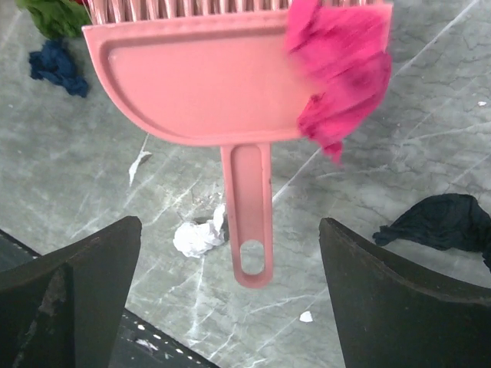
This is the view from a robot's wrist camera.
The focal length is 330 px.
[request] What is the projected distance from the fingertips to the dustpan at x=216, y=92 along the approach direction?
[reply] Around 1.4 inches to go.
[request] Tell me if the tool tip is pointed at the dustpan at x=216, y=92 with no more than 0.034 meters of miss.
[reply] No
